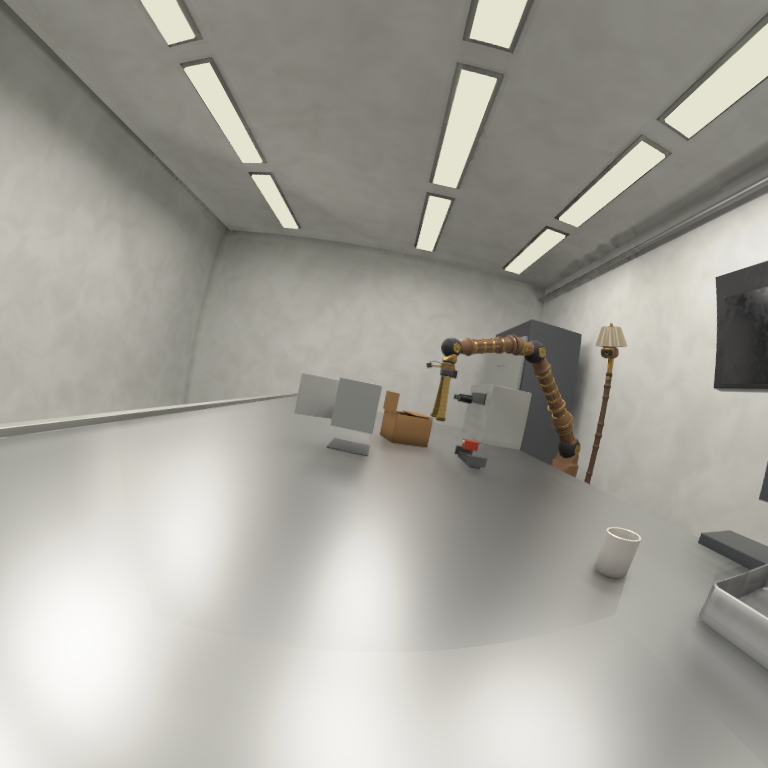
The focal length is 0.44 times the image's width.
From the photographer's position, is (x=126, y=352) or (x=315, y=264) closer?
(x=126, y=352)

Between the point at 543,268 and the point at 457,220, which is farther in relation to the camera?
the point at 543,268

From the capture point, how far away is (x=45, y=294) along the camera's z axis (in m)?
2.01

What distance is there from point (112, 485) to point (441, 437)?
179.8 cm

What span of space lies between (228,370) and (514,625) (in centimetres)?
561.5

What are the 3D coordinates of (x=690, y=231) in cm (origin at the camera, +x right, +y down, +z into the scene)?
(270.7, -134.7, 193.3)

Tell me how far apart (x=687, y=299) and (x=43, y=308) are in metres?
5.80

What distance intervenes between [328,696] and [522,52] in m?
2.63

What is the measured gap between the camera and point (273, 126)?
241.2 cm

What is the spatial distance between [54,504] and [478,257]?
205.29 inches

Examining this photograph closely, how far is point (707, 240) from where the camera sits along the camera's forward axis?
1.73 m

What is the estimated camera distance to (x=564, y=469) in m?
1.85

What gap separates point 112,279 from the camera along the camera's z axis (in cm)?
293.2

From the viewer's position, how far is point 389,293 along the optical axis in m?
5.22

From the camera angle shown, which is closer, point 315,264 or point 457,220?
point 457,220

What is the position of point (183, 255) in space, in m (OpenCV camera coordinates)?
(-2.985, -1.913, 4.235)

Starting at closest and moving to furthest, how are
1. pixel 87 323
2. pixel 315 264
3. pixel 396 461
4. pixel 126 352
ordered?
1. pixel 396 461
2. pixel 87 323
3. pixel 126 352
4. pixel 315 264

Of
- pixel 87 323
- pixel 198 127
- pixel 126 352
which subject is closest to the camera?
pixel 198 127

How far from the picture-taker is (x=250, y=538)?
41.5cm

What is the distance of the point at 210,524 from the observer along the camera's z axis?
417mm

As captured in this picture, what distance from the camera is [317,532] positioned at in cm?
48.9

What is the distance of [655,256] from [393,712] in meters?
3.84

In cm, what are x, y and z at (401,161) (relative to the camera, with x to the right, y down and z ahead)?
(16.8, -213.3, 279.6)
